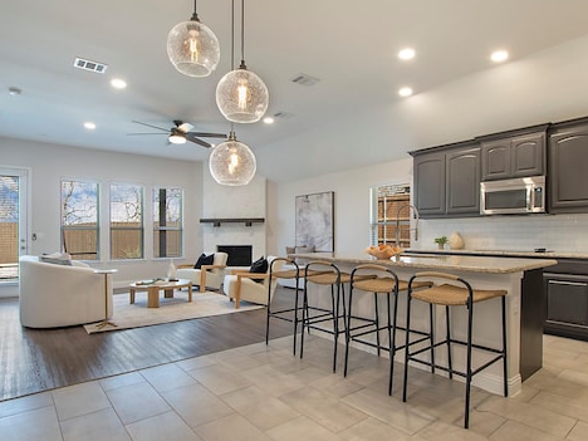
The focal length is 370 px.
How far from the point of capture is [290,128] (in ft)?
22.4

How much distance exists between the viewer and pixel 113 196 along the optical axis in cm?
899

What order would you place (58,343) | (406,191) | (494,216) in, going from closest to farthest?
(58,343) < (494,216) < (406,191)

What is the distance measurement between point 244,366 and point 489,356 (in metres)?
2.11

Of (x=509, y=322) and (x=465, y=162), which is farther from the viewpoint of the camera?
(x=465, y=162)

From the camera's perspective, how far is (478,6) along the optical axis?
3066 millimetres

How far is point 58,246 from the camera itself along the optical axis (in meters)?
8.25

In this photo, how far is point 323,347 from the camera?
3.90m

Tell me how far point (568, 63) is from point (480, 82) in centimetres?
90

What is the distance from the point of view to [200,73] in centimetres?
253

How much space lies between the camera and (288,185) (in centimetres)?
907

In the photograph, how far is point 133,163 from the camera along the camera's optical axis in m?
9.21

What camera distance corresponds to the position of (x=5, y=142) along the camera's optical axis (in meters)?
7.75

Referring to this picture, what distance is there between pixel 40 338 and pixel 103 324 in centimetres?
67

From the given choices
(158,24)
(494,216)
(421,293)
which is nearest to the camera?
(421,293)

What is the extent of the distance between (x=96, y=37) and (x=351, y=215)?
5058mm

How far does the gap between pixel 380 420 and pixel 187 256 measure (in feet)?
27.0

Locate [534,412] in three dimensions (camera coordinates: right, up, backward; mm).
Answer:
(1645, -1313, -2368)

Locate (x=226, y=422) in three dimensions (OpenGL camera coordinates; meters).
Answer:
(-0.43, -1.33, -2.40)

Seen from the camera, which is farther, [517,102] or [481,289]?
[517,102]

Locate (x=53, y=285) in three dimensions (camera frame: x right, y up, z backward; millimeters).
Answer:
(-3066, -844, -4908)

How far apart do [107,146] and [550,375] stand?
882 cm
